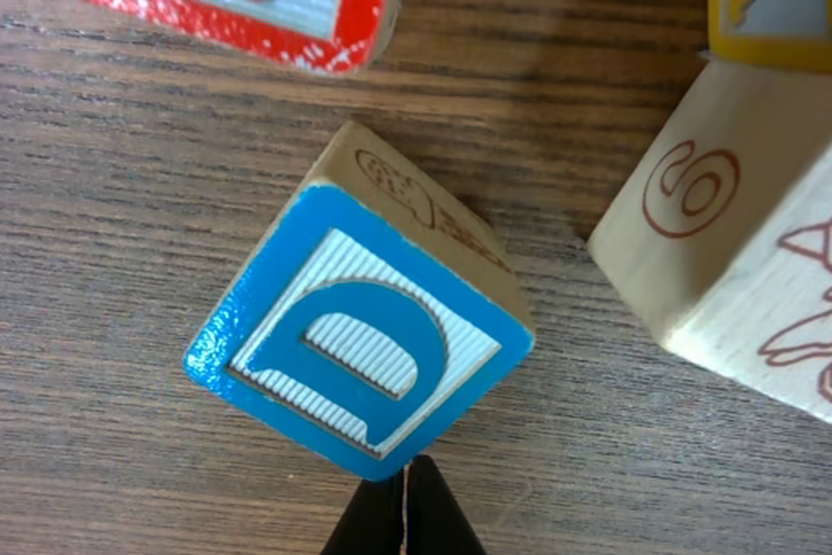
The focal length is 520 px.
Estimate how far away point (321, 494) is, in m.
0.11
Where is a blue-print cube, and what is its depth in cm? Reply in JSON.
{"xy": [366, 332], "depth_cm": 5.8}
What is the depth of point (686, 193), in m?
0.06
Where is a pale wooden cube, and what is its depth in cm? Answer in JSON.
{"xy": [758, 240], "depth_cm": 5.1}
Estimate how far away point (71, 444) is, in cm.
10.6
